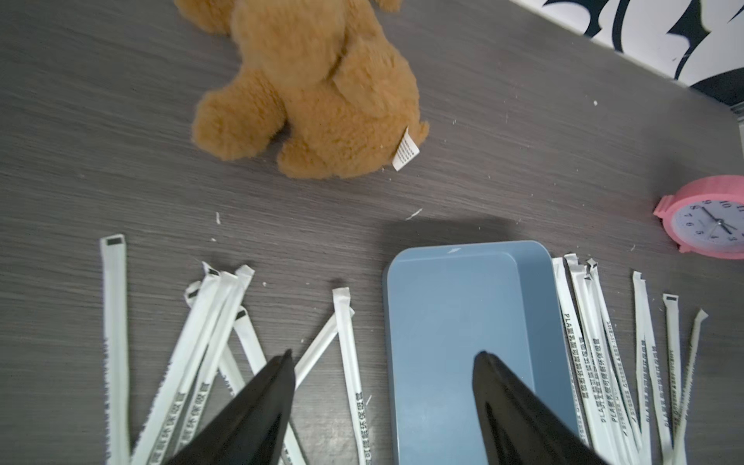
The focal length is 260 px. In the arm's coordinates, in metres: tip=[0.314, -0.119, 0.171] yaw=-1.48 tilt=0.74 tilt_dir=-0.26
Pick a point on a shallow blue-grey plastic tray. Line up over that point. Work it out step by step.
Shallow blue-grey plastic tray: pixel (471, 297)
Spot straight below the gripper: (326, 321)
Gap right in the image ≈ 0.154 m
Gap up in the image ≈ 0.017 m
Image right, in the arm's axes = (cos(yaw), sin(yaw)) = (cos(-1.48), sin(-1.48)) = (0.091, -0.996)
Image up, in the arm's axes = (-sin(yaw), cos(yaw)) = (0.996, 0.091)
Move = gap right · image right + gap up · image up = 0.154 · (0.091, -0.996) + 0.017 · (0.996, 0.091) = (0.031, -0.152) m
Goal = tip + move = (0.314, -0.119) + (0.031, -0.152) = (0.345, -0.271) m
Distance to move = √(0.031² + (-0.152)²) = 0.155 m
Lined up before moving (within 0.02 m)? 0.155 ≥ 0.02, so no
